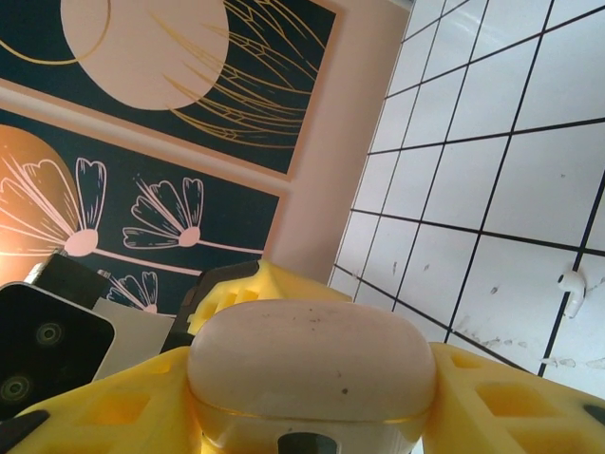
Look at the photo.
The spot at pixel (325, 119) further away than the spot at pixel (568, 66)? Answer in JSON. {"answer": true}
Estimate the camera's range to the spot at pixel (69, 139). Report lengths in meters. Answer in JSON. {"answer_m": 0.591}
is the camera less than 0.047m away from the spot at pixel (295, 374)
Answer in JSON. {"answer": false}
